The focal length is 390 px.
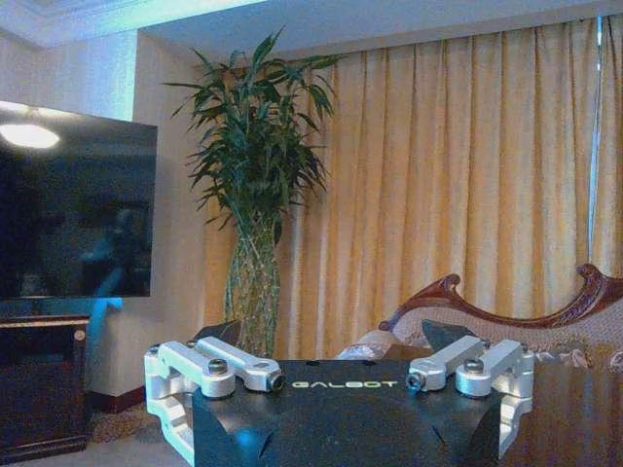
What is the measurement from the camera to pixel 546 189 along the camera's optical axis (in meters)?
2.179

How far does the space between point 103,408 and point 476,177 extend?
2.610 meters

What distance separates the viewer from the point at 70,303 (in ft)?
7.146

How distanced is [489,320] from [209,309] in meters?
1.986

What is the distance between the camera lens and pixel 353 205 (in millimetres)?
2581

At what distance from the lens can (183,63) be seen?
2647 millimetres

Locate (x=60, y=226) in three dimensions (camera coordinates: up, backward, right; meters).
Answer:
(0.062, -1.888, -1.256)

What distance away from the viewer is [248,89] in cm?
203.0

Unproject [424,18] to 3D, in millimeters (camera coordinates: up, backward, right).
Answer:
(1225, -2118, 619)

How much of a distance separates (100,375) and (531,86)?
3.076m

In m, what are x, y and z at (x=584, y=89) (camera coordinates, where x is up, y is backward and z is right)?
(0.844, -2.139, 1.524)

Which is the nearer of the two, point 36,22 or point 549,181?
point 549,181

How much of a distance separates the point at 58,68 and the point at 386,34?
7.004 ft

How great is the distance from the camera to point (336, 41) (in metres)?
2.381

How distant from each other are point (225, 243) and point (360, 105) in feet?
4.596

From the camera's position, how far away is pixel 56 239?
1.878m

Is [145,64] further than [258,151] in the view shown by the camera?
Yes

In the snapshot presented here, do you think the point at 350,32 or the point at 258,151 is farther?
the point at 350,32

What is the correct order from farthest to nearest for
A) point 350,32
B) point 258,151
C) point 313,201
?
point 313,201 → point 350,32 → point 258,151

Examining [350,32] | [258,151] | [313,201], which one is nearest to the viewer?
[258,151]

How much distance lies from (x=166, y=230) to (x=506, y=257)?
215.7cm

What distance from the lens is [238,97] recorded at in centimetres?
211.8

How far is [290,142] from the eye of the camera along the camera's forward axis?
2.046 m
